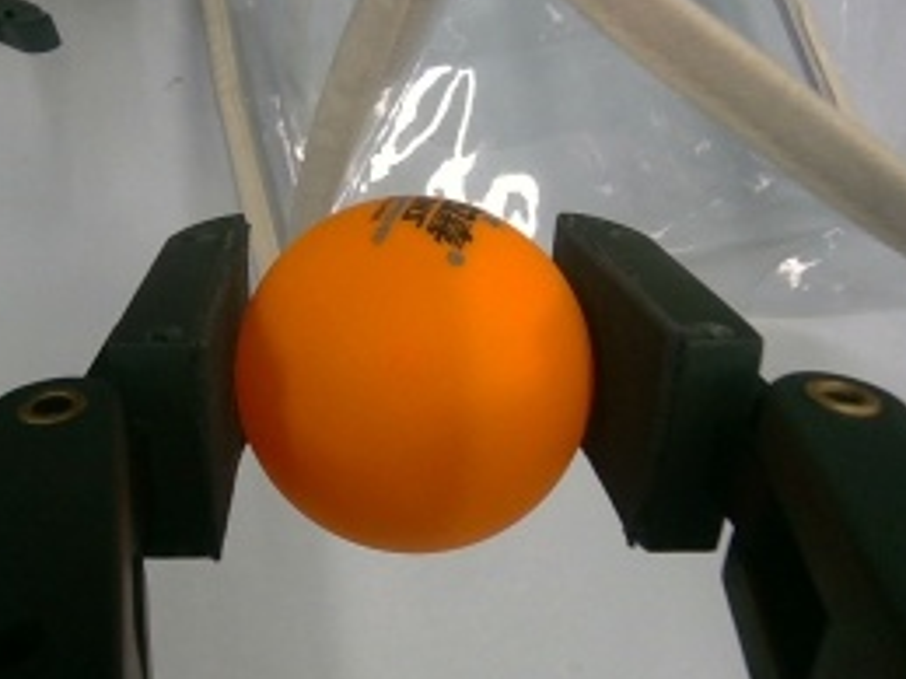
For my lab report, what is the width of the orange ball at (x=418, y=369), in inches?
1.7 inches

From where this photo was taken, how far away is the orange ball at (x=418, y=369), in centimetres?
8.3 centimetres

